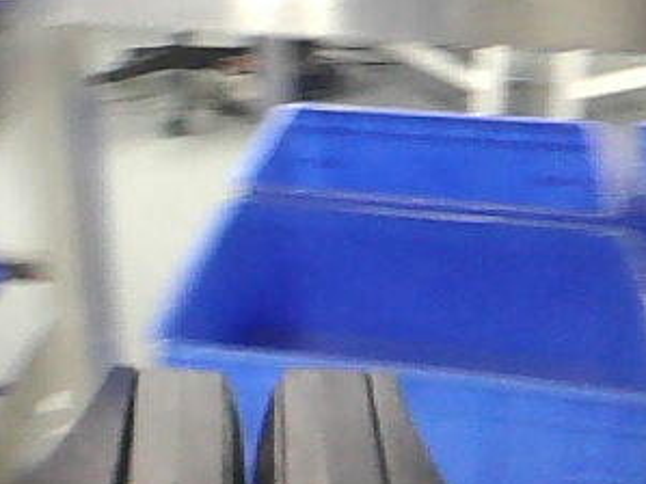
### Which one is closer to the lens, the spot at pixel (623, 366) or the spot at pixel (227, 415), in this image?
the spot at pixel (227, 415)

### i need the depth for the spot at pixel (437, 301)
114.2 cm

### Along the viewing direction, how far away is the spot at pixel (394, 184)?
136.3 cm

### how far is the spot at pixel (227, 415) from the spot at pixel (394, 184) in real life
126.8 cm

### Determine whether the spot at pixel (193, 318) is positioned at a distance of less than 200 cm from the camera. Answer yes or no.
yes

